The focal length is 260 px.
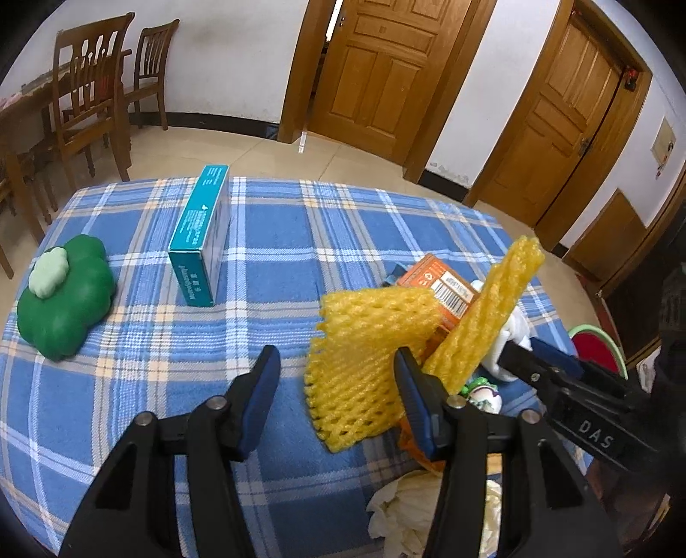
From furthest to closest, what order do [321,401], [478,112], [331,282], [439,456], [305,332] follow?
[478,112]
[331,282]
[305,332]
[321,401]
[439,456]

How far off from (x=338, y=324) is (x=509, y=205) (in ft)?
7.48

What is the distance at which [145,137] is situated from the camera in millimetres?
1330

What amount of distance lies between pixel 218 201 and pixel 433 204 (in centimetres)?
25.1

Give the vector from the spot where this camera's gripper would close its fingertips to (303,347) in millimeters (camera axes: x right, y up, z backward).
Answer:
(-21, -2, -17)

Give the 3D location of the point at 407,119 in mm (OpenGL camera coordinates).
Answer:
(452, 1111, -1491)

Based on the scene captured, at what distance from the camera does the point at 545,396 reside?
10.0 cm

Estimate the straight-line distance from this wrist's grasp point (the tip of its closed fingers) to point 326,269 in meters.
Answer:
0.07

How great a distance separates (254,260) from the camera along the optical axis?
0.587 feet

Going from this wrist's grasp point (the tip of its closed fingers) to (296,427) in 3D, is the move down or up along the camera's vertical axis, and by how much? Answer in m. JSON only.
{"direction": "down", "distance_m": 0.038}

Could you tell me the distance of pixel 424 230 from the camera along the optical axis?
0.26m

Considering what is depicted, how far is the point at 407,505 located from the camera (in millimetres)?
77

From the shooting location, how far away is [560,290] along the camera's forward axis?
1.40 m

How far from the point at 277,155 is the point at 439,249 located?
148.3 centimetres

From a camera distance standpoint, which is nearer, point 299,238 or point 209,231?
point 209,231

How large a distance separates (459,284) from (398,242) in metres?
0.10

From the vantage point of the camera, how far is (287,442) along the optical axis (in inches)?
4.43

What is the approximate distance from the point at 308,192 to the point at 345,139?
5.809 feet

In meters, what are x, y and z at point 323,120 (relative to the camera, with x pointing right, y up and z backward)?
(-0.119, 1.200, -1.673)

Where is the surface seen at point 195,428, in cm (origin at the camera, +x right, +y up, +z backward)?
(-4.2, -4.2, -6.0)

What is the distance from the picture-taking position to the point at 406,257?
222 millimetres

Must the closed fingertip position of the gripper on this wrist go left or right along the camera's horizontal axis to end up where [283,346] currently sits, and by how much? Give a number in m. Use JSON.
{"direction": "left", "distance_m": 0.032}

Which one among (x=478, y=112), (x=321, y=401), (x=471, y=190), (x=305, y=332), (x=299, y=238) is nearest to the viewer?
(x=321, y=401)

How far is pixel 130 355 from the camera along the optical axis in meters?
0.11

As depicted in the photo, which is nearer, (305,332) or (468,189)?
(305,332)

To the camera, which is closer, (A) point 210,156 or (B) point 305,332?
(B) point 305,332

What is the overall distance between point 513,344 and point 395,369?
9.0cm
